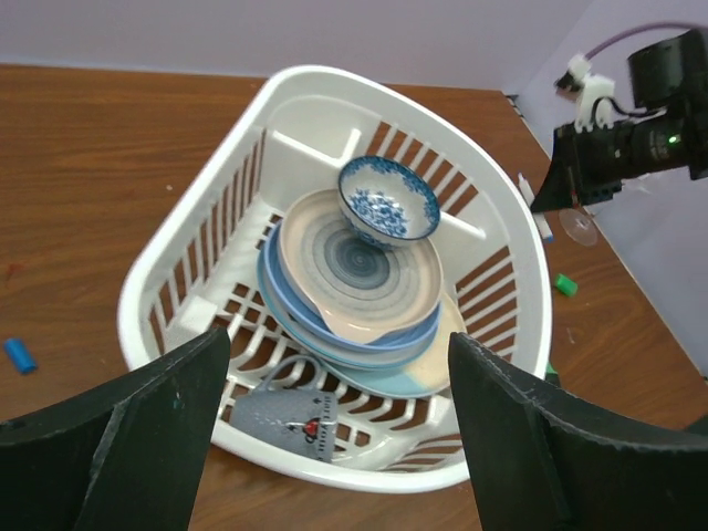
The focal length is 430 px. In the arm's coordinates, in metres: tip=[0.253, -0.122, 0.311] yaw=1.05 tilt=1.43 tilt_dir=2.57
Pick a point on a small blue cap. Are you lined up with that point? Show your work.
Small blue cap: pixel (16, 349)
Where the gripper would land if lowered vertically: (237, 469)
Gap right in the image ~ -0.199 m
Gap up in the image ~ 0.084 m
Image right, in the arm's axes = (cos(yaw), sin(yaw)) = (cos(1.05), sin(1.05)) = (0.498, 0.867)
Image up, in the arm's axes = (-sin(yaw), cos(yaw)) = (-0.867, 0.498)
Move = gap right * image right + gap up * image up = -0.199 * (0.498, 0.867) + 0.084 * (-0.867, 0.498) = (-0.172, -0.131) m
New position = tip + move = (0.253, -0.122) + (-0.172, -0.131) = (0.081, -0.253) m
Length of the move = sqrt((-0.172)**2 + (-0.131)**2) = 0.216 m
Lined up (within 0.02 m)? 0.216 >= 0.02, so no
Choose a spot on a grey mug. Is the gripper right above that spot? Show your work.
Grey mug: pixel (291, 419)
Where the gripper would land if lowered vertically: (237, 469)
Gap right in the image ~ 0.032 m
Gap up in the image ~ 0.031 m
Image right, in the arm's axes = (cos(yaw), sin(yaw)) = (cos(1.05), sin(1.05)) = (0.498, 0.867)
Image up, in the arm's axes = (-sin(yaw), cos(yaw)) = (-0.867, 0.498)
Move = gap right * image right + gap up * image up = 0.032 * (0.498, 0.867) + 0.031 * (-0.867, 0.498) = (-0.011, 0.043) m
New position = tip + move = (0.253, -0.122) + (-0.011, 0.043) = (0.242, -0.079) m
Length of the move = sqrt((-0.011)**2 + 0.043**2) = 0.044 m
Lined up (within 0.02 m)? 0.044 >= 0.02, so no
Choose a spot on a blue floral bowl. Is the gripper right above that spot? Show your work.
Blue floral bowl: pixel (389, 205)
Where the gripper would land if lowered vertically: (237, 469)
Gap right in the image ~ 0.128 m
Gap up in the image ~ 0.283 m
Image right, in the arm's axes = (cos(yaw), sin(yaw)) = (cos(1.05), sin(1.05)) = (0.498, 0.867)
Image up, in the arm's axes = (-sin(yaw), cos(yaw)) = (-0.867, 0.498)
Move = gap right * image right + gap up * image up = 0.128 * (0.498, 0.867) + 0.283 * (-0.867, 0.498) = (-0.182, 0.252) m
New position = tip + move = (0.253, -0.122) + (-0.182, 0.252) = (0.071, 0.130) m
Length of the move = sqrt((-0.182)**2 + 0.252**2) = 0.311 m
Lined up (within 0.02 m)? 0.311 >= 0.02, so no
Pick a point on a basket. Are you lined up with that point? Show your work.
Basket: pixel (315, 116)
Where the gripper would land if lowered vertically: (237, 469)
Gap right in the image ~ 0.024 m
Gap up in the image ~ 0.355 m
Image right, in the arm's axes = (cos(yaw), sin(yaw)) = (cos(1.05), sin(1.05)) = (0.498, 0.867)
Image up, in the arm's axes = (-sin(yaw), cos(yaw)) = (-0.867, 0.498)
Move = gap right * image right + gap up * image up = 0.024 * (0.498, 0.867) + 0.355 * (-0.867, 0.498) = (-0.296, 0.198) m
New position = tip + move = (0.253, -0.122) + (-0.296, 0.198) = (-0.043, 0.076) m
Length of the move = sqrt((-0.296)**2 + 0.198**2) = 0.356 m
Lined up (within 0.02 m)? 0.356 >= 0.02, so no
